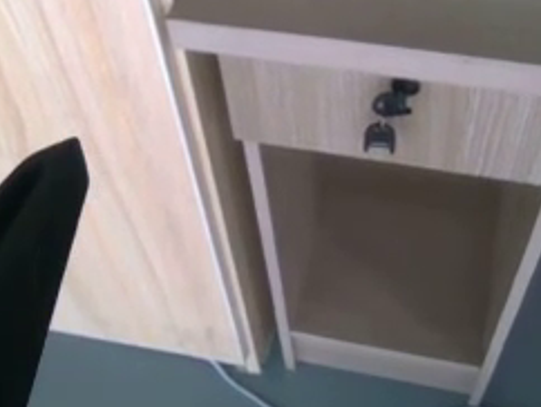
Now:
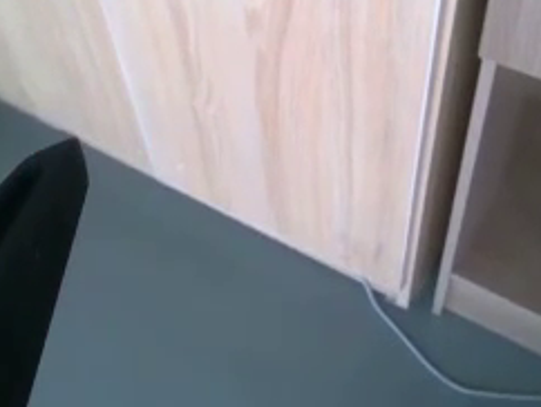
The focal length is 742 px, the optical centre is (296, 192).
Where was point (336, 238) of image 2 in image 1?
[163, 330]
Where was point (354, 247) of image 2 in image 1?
[184, 333]
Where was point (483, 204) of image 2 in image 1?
[304, 253]
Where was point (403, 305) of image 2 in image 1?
[255, 371]
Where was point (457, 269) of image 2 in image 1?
[295, 327]
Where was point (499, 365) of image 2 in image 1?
[365, 404]
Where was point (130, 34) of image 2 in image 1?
out of view
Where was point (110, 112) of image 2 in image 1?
out of view
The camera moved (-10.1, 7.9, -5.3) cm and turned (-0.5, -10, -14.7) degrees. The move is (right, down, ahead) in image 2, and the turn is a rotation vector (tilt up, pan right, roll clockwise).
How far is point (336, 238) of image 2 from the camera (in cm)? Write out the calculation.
Same point in image 1: (163, 330)
Lens distortion: small
With the camera's turn undone = (163, 330) rotated by (0.5, 10, 14.7) degrees = (264, 300)
Disparity in x = 264 - 336 = -72 px
Pixels from centre = 264 - 296 = -32 px
Depth = (focal length * move right - pixels from centre * move ahead) / disparity = (742 * (-10.1) - (-32) * (-5.3)) / (-72) = (-7494.2 - 169.6) / (-72) = -7663.8 / (-72) = 106.4 cm
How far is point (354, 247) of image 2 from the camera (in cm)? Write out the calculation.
Same point in image 1: (184, 333)
Lens distortion: small
With the camera's turn undone = (184, 333) rotated by (0.5, 10, 14.7) degrees = (282, 308)
Disparity in x = 282 - 354 = -72 px
Pixels from centre = 282 - 296 = -14 px
Depth = (focal length * move right - pixels from centre * move ahead) / disparity = (742 * (-10.1) - (-14) * (-5.3)) / (-72) = (-7494.2 - 74.2) / (-72) = -7568.4 / (-72) = 105.1 cm
